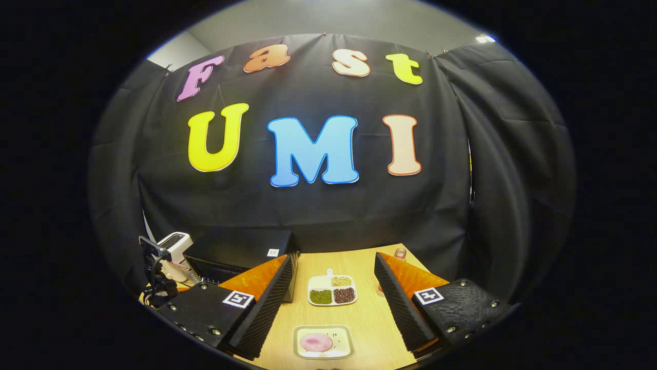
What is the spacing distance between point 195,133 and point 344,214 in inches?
29.90

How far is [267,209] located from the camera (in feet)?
2.015

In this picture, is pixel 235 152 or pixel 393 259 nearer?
pixel 393 259

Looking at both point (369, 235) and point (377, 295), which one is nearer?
point (377, 295)

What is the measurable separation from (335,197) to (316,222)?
5.53 inches

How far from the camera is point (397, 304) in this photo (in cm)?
7.1

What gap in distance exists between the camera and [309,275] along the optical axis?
1.749ft

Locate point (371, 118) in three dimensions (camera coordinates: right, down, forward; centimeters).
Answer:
(17.0, -32.0, 59.0)

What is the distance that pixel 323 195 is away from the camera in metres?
0.626

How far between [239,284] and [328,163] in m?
0.555

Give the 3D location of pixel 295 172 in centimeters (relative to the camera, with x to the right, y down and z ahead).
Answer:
(-12.5, -6.9, 60.0)

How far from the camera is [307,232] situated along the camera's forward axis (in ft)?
2.126

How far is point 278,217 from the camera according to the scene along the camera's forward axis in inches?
24.60

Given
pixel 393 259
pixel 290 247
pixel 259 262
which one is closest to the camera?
pixel 393 259

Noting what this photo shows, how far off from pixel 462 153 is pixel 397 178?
17.77 inches

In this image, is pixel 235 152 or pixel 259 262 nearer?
pixel 259 262

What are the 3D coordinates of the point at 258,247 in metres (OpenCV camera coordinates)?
(-0.211, 0.198, 0.427)

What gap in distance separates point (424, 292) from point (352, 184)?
57.4 centimetres

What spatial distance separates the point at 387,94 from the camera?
1.894 feet

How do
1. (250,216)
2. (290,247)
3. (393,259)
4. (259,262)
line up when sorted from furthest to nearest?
(250,216) → (290,247) → (259,262) → (393,259)

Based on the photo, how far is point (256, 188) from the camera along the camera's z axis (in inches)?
23.36

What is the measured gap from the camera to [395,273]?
4.02 inches

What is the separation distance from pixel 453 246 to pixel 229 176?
1210 mm
